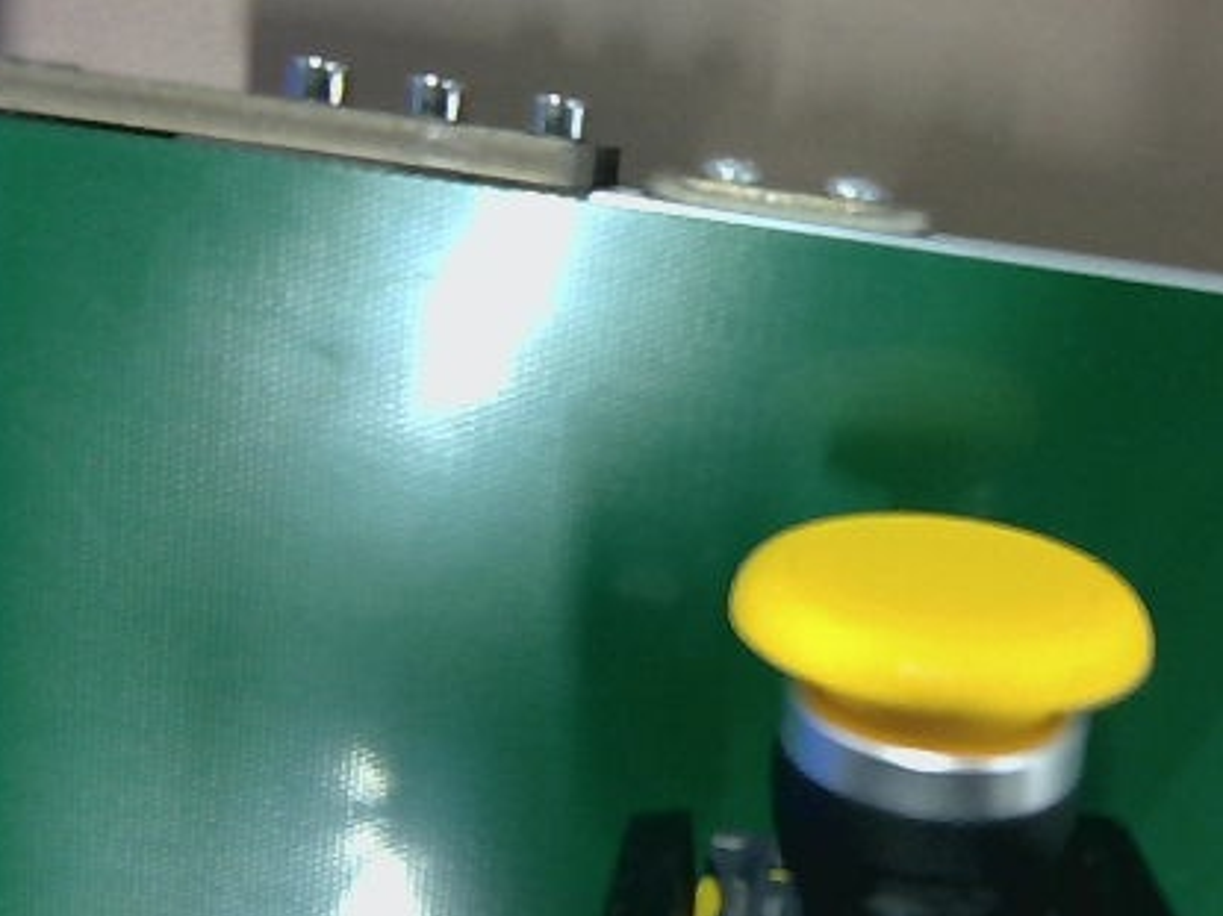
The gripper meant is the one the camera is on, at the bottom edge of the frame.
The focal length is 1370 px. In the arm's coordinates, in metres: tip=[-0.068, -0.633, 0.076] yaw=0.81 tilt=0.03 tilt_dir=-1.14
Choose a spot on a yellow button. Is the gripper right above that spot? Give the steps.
Yellow button: pixel (935, 631)
Going straight down, the gripper lands at: (894, 892)
Error right in the image ~ 0.002 m
Error up in the image ~ 0.040 m
Image right, in the arm's axes = (cos(yaw), sin(yaw)) = (cos(0.81), sin(0.81)) = (0.689, 0.724)
Image up, in the arm's axes = (-sin(yaw), cos(yaw)) = (-0.724, 0.689)
Move = error right * image right + error up * image up = 0.002 * (0.689, 0.724) + 0.040 * (-0.724, 0.689) = (-0.028, 0.029) m
Target = tip + move = (-0.068, -0.633) + (-0.028, 0.029) = (-0.096, -0.604) m
Distance to move = sqrt((-0.028)**2 + 0.029**2) = 0.040 m
Lined up (within 0.02 m)? 0.040 >= 0.02, so no
